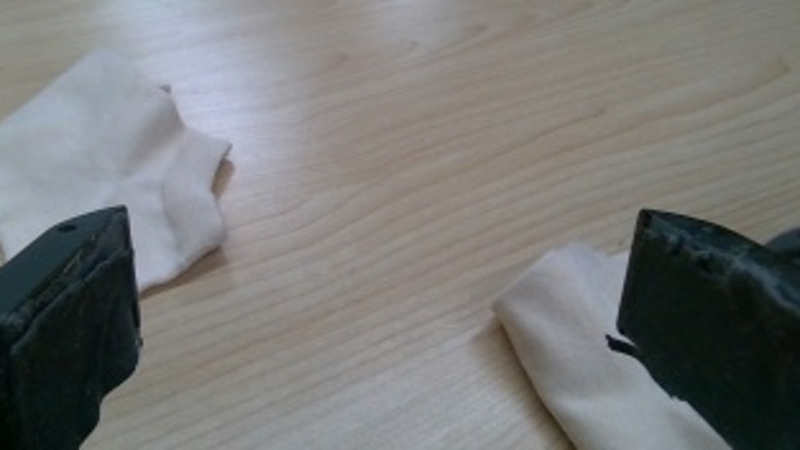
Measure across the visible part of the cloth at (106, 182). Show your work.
Actual span ≈ 8.3 cm
Edges: (3, 252), (187, 128)
Apparent span = √((187 − 3)² + (252 − 128)²) = 222 px
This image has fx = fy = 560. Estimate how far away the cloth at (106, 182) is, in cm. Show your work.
Distance = focal length × actual span / apparent span = 560 × 8.3 / 222 = 20.9 cm
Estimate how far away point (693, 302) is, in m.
0.080
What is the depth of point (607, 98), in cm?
27.3
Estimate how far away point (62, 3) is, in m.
0.326
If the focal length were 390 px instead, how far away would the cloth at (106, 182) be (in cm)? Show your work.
Distance = focal length × actual span / apparent span = 390 × 8.3 / 222 = 14.6 cm
